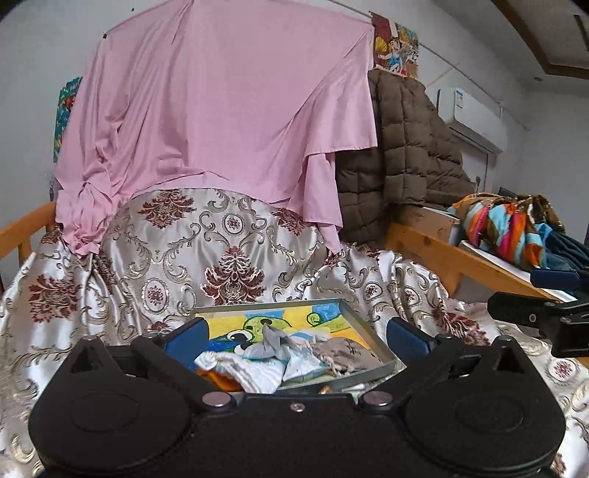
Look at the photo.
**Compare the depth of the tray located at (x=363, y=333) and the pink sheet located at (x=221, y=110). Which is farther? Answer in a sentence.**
I think the pink sheet.

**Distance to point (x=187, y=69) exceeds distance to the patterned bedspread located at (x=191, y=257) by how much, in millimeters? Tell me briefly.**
213 mm.

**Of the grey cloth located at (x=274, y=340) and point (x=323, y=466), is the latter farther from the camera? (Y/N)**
N.

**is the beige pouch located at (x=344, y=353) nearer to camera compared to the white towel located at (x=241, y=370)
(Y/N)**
N.

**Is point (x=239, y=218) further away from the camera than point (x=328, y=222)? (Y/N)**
N.

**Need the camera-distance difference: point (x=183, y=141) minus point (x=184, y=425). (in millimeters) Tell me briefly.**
872 mm more distance.

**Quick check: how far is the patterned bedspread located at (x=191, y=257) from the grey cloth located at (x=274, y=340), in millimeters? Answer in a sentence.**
My estimate is 332 mm.

